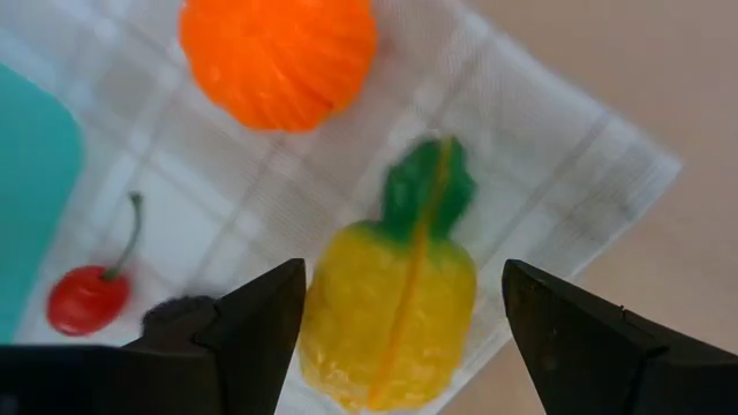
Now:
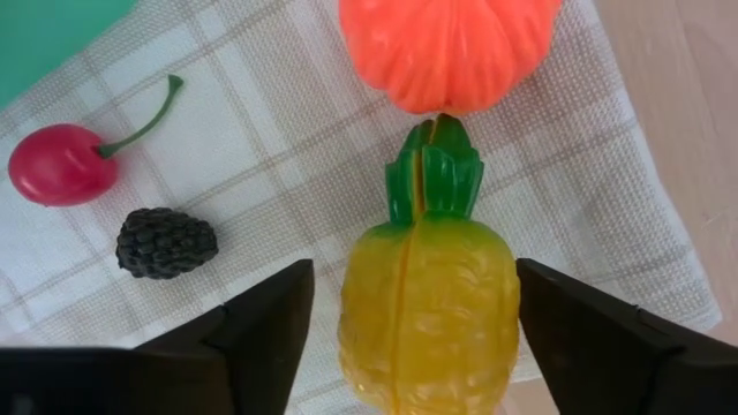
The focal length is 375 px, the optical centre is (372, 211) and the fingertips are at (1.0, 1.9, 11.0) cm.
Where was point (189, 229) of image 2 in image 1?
[191, 308]
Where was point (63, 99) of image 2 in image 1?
[70, 250]
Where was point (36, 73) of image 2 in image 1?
[42, 240]
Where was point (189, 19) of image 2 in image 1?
[125, 146]
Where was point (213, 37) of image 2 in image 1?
[143, 149]
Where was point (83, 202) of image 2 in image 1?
[110, 322]
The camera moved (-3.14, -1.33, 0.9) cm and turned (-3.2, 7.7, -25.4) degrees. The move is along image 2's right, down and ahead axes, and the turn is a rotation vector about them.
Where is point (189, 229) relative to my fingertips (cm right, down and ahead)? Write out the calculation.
Match in image 1: (191, 308)
Lens distortion: small
Corrected for the turn = (191, 308) rotated by (3.2, -7.7, 25.4) degrees = (105, 189)
Shift in x = 105 - 189 = -84 px
Pixels from centre = 105 - 372 = -267 px
Depth = (focal length * move right - pixels from centre * move ahead) / shift = (375 * (-3.14) - (-267) * 0.9) / (-84) = (-1177.5 - (-240.3)) / (-84) = -937.2 / (-84) = 11.2 cm
Right of the camera = (x - centre x) * depth / focal length = (189 - 372) * 11.2 / 375 = -5.5 cm
Down from the camera = (y - centre y) * depth / focal length = (229 - 211) * 11.2 / 375 = 0.5 cm
Offset = (right, down, depth) - fingertips = (-5.5, 0.5, 11.2) - (1.0, 1.9, 11.0) = (-6.5, -1.4, 0.2) cm
Between the fingers? no
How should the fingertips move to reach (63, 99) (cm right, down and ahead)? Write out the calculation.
Match in image 1: (70, 250)
Lens distortion: small
Corrected for the turn = (70, 250) rotated by (3.2, -7.7, 25.4) degrees = (-5, 70)
Shift in x = -5 - 63 = -68 px
Pixels from centre = -5 - 372 = -377 px
Depth = (focal length * move right - pixels from centre * move ahead) / shift = (375 * (-3.14) - (-377) * 0.9) / (-68) = (-1177.5 - (-339.3)) / (-68) = -838.2 / (-68) = 12.3 cm
Right of the camera ~ -10.3 cm
Down from the camera ~ -3.8 cm
Offset = (right, down, depth) - fingertips = (-10.3, -3.8, 12.3) - (1.0, 1.9, 11.0) = (-11.3, -5.7, 1.3) cm
Between the fingers? no
